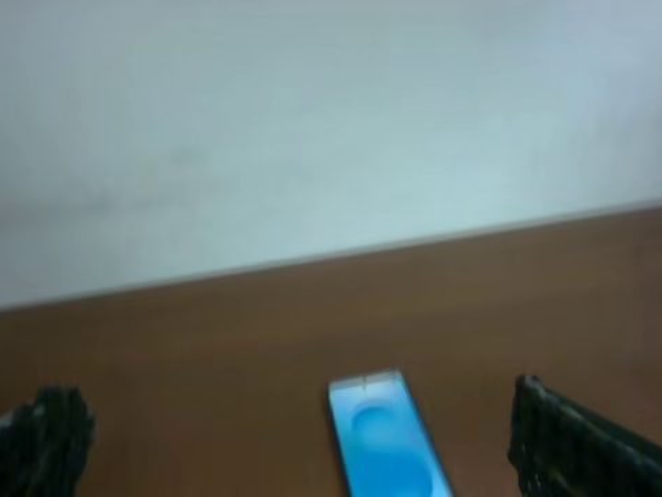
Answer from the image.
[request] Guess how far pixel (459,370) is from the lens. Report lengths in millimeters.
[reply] 454
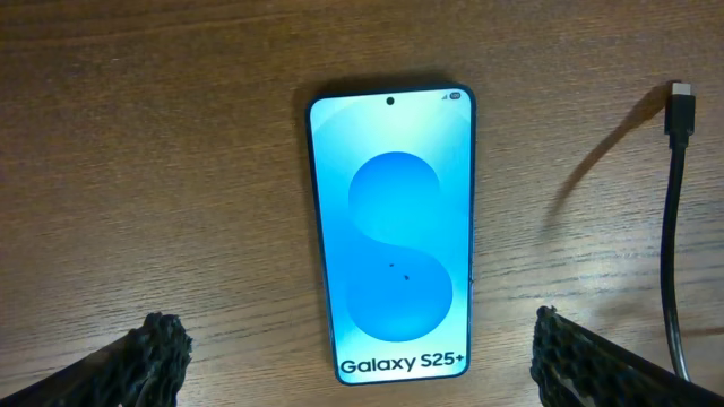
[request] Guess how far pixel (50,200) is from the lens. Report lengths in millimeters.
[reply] 175
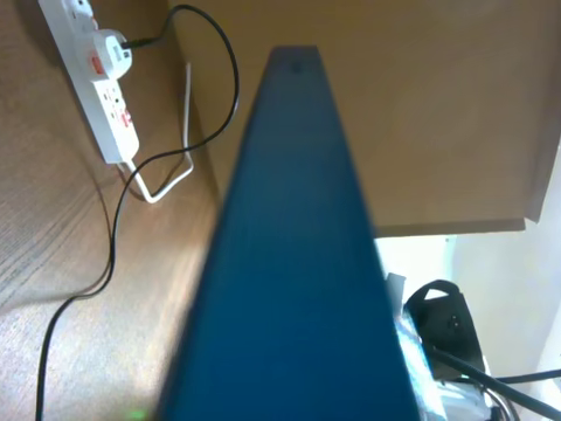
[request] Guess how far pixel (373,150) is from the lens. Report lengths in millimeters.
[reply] 864
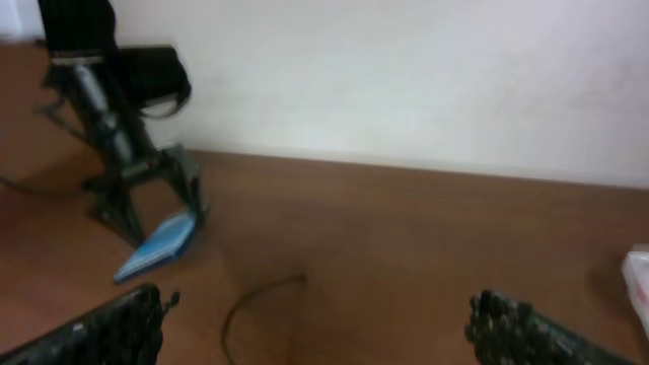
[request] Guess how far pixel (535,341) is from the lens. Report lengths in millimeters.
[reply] 69
